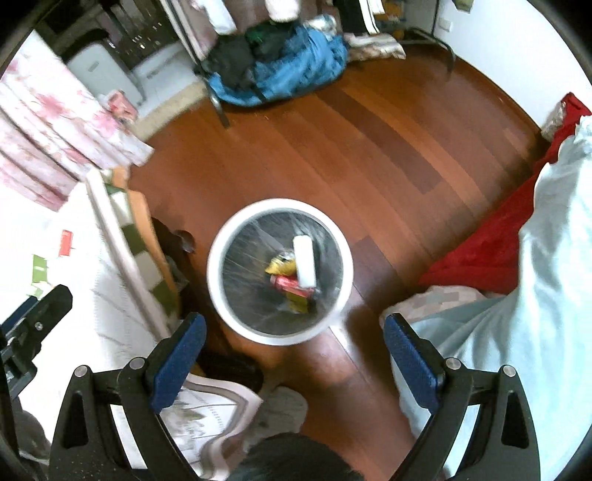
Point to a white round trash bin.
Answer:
(222, 296)
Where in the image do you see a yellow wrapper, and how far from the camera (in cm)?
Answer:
(281, 265), 55.8 centimetres
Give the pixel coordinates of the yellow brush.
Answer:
I can't see the yellow brush here.
